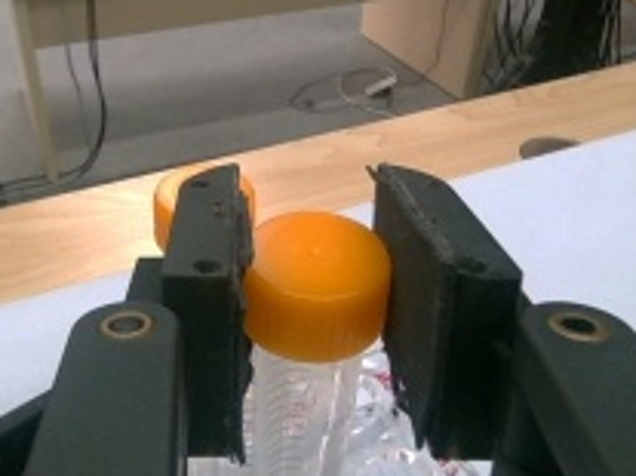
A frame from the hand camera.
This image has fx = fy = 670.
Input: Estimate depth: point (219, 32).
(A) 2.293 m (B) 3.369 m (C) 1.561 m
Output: A
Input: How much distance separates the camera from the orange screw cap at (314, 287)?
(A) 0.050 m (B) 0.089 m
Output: B
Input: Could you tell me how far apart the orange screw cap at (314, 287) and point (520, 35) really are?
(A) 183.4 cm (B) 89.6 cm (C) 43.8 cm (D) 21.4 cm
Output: A
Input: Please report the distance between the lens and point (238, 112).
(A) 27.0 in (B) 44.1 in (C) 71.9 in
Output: C
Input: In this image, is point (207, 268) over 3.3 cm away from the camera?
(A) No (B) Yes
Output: B
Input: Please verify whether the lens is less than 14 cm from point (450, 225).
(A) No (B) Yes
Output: B
